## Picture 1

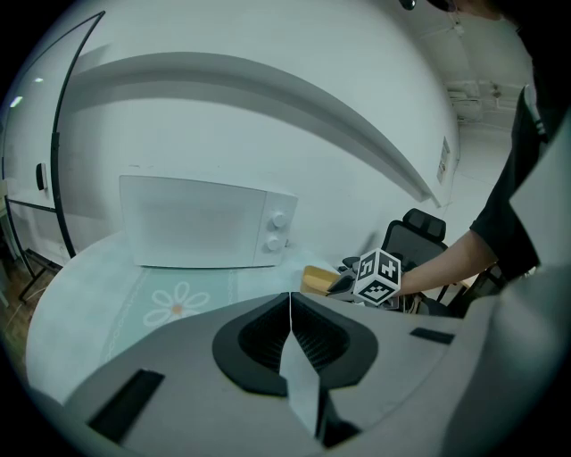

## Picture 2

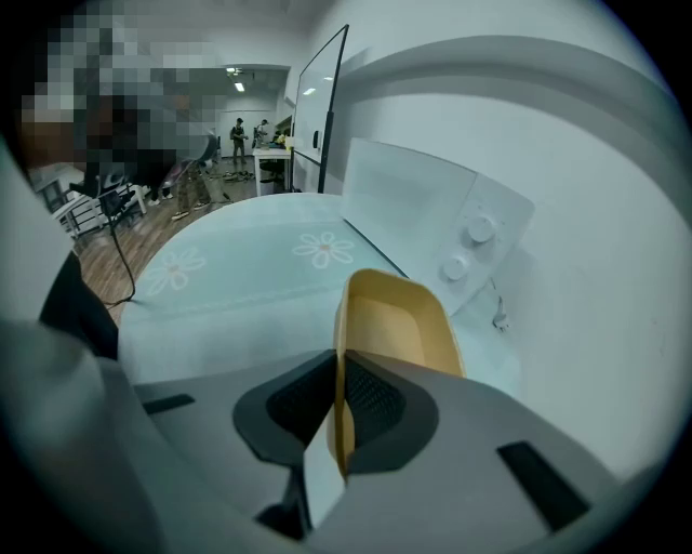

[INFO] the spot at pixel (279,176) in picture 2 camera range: 261.1 centimeters.
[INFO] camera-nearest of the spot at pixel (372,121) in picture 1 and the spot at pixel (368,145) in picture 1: The spot at pixel (372,121) in picture 1.
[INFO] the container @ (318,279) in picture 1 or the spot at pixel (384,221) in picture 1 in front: The container @ (318,279) in picture 1.
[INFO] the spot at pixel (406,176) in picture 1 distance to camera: 101.6 centimeters.
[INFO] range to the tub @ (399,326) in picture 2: 16.1 centimeters.
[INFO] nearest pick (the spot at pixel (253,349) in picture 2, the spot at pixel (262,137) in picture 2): The spot at pixel (253,349) in picture 2.
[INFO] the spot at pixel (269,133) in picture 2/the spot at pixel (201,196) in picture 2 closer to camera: The spot at pixel (201,196) in picture 2.
